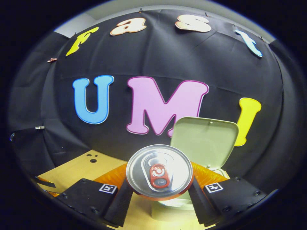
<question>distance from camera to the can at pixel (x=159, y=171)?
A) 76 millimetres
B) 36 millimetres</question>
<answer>A) 76 millimetres</answer>
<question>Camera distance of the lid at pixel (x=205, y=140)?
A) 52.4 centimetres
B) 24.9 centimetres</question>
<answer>B) 24.9 centimetres</answer>
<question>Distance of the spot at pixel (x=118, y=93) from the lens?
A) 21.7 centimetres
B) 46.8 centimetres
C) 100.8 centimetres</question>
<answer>B) 46.8 centimetres</answer>
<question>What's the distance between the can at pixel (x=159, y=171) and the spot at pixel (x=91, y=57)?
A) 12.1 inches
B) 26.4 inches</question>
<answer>B) 26.4 inches</answer>
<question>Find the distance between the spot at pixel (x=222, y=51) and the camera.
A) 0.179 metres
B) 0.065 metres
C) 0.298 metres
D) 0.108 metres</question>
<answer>C) 0.298 metres</answer>
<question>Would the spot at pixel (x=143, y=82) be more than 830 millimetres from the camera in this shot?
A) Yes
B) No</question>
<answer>B) No</answer>
